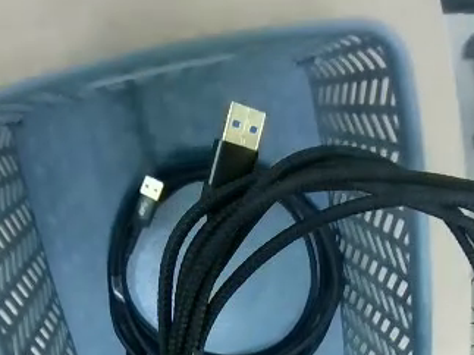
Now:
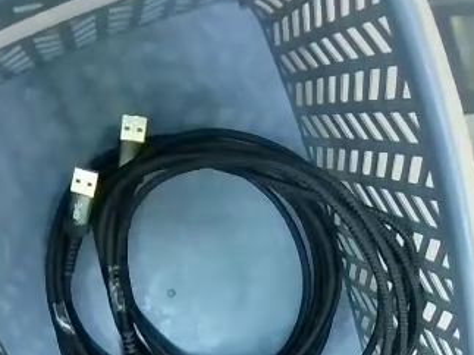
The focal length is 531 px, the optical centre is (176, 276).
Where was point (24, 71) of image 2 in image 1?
[117, 91]
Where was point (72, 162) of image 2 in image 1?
[144, 169]
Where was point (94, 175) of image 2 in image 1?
[160, 184]
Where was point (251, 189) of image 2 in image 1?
[278, 212]
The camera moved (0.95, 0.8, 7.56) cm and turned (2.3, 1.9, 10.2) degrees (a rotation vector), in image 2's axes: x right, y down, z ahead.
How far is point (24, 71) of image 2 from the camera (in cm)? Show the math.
In image 1: (117, 91)
Lens distortion: too large to triangulate
Estimated depth ~ 24.6 cm
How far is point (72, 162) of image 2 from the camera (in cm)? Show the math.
In image 1: (144, 169)
Lens distortion: small
Without the rotation = (144, 169) rotated by (-2.3, -1.9, -10.2) degrees = (110, 199)
Disparity in x = 110 - 72 = 38 px
Pixels from centre = 110 - 176 = -66 px
Depth = (focal length * move right - pixels from centre * move ahead) / disparity = (531 * 0.95 - (-66) * 7.56) / 38 = (504.45 - (-498.96)) / 38 = 1003.41 / 38 = 26.4 cm
